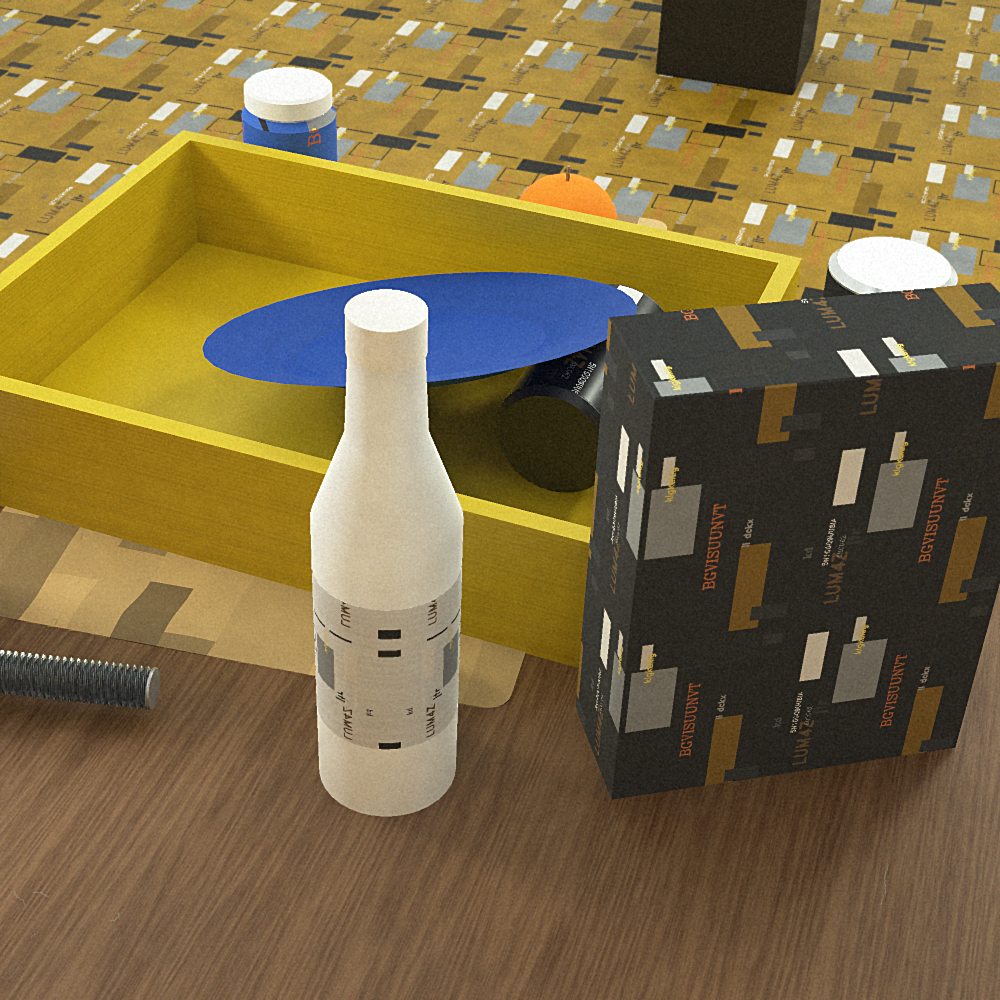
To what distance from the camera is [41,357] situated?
0.99 metres

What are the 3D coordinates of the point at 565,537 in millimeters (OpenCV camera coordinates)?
(29, 17, 777)

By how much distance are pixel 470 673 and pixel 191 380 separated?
29.1cm

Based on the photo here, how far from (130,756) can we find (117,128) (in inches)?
88.50

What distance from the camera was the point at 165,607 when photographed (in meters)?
0.84

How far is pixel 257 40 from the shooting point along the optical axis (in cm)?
315.7

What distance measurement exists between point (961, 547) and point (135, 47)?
267.8 centimetres

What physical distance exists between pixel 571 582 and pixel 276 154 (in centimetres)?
41.8

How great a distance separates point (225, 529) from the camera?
33.54 inches

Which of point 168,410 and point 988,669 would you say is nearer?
point 988,669

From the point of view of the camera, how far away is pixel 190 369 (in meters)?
1.01

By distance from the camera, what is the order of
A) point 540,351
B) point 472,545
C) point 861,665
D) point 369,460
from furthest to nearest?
1. point 540,351
2. point 472,545
3. point 861,665
4. point 369,460

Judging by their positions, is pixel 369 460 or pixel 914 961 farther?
pixel 914 961

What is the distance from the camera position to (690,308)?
1025 millimetres

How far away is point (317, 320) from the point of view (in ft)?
3.22

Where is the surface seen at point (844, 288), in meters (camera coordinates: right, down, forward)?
(0.175, -0.108, 0.882)

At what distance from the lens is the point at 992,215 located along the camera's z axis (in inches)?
106.44
